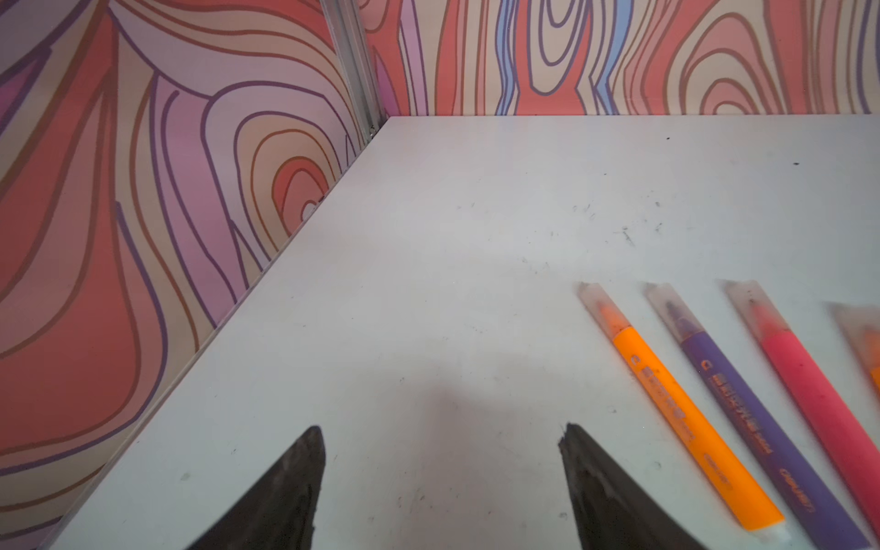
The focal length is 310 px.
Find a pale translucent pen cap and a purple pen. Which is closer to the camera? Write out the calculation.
Pale translucent pen cap: pixel (601, 305), depth ≈ 20.6 cm
Purple pen: pixel (762, 429), depth ≈ 15.0 cm
Comparison: 15.0 < 20.6
Answer: purple pen
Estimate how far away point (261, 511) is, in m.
0.06
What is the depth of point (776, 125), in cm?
32.3
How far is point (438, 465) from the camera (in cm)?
16.8
